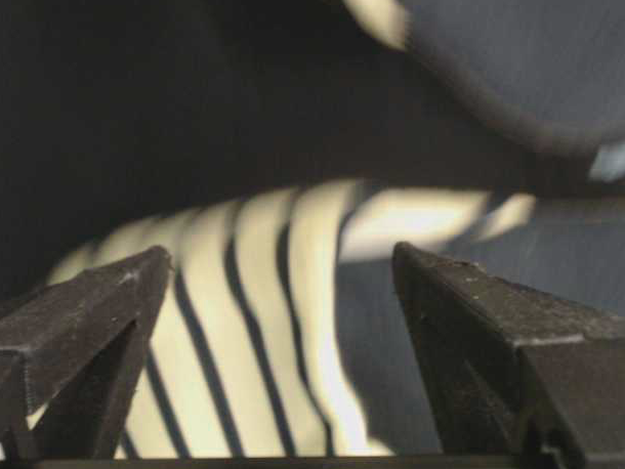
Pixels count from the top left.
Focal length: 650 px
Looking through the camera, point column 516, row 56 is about 0.206 m away.
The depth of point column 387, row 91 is 0.218 m.
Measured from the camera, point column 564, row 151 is 0.214 m away.
